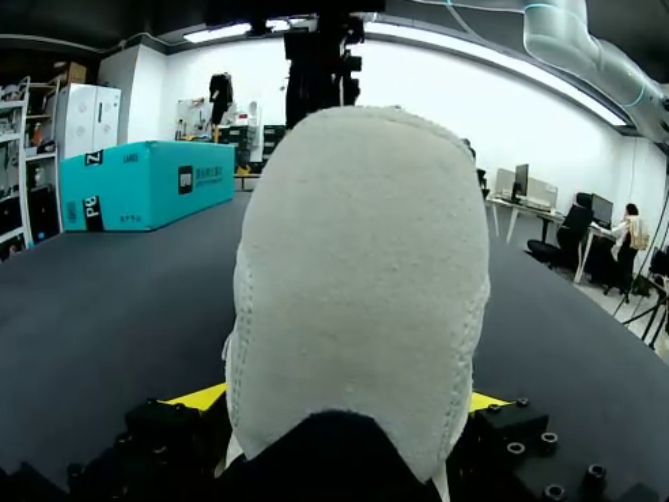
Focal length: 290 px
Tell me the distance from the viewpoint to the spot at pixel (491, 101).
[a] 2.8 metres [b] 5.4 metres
a
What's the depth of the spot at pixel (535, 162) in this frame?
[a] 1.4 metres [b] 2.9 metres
b
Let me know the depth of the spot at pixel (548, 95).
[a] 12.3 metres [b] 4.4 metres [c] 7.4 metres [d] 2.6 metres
d
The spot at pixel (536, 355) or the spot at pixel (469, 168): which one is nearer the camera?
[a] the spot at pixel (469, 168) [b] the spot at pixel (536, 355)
a
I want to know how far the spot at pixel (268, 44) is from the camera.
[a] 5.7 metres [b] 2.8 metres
b
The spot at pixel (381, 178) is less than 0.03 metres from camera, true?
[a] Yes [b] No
b
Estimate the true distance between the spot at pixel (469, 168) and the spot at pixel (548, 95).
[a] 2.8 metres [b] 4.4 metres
b
